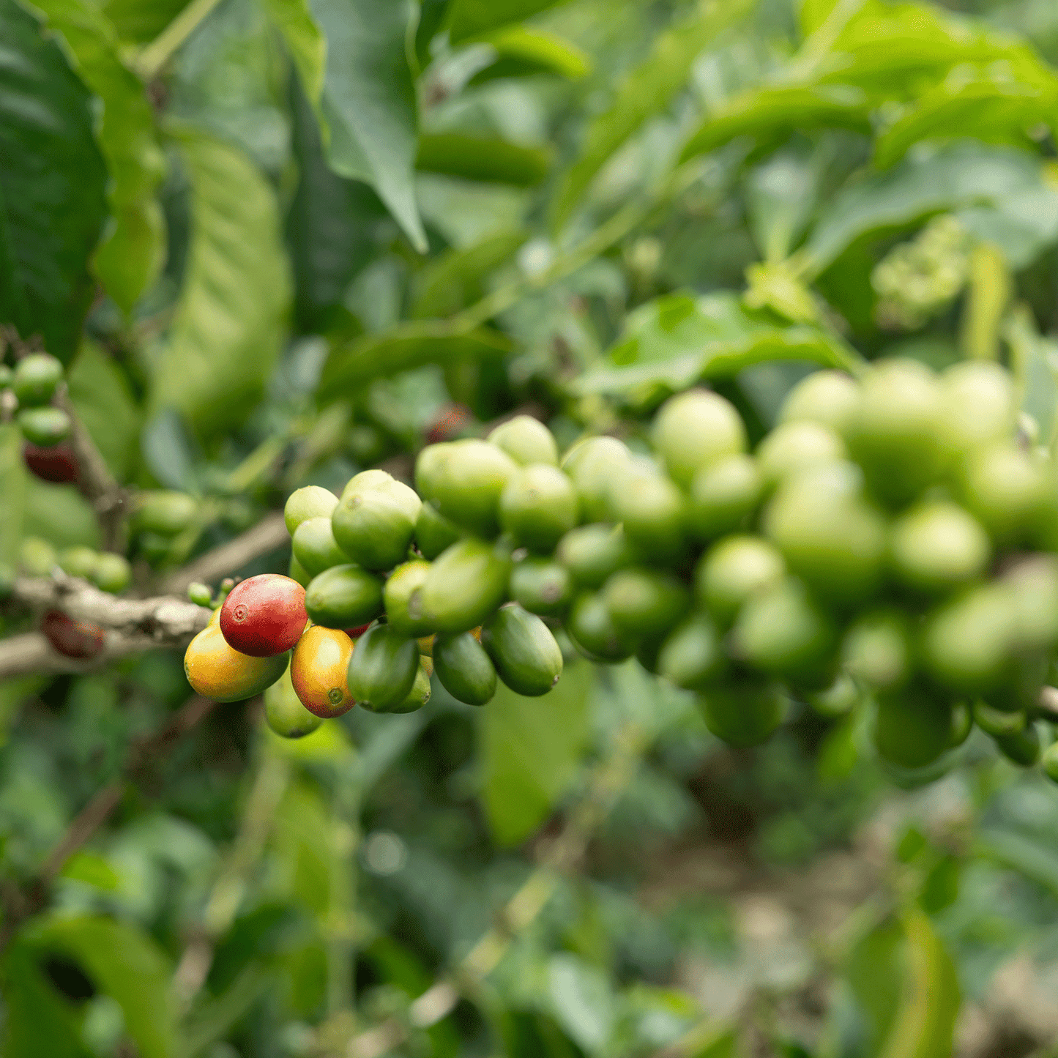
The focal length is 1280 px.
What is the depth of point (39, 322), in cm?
29.7
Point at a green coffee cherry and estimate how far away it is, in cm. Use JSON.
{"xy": [899, 430], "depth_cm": 13.5}
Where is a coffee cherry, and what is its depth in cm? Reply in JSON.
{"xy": [228, 668], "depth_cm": 18.1}
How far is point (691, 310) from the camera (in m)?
0.320
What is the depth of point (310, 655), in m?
0.183
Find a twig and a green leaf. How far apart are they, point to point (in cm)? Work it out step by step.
Twig: at (95, 478), depth ≈ 30.3 cm
Green leaf: at (225, 292), depth ≈ 40.6 cm
Difference across the image ≈ 6.3 cm
Depth difference = 40.6 - 30.3 = 10.3 cm
Straight-line distance = sqrt(difference across the image^2 + depth difference^2) = sqrt(6.3^2 + 10.3^2) = 12.1 cm
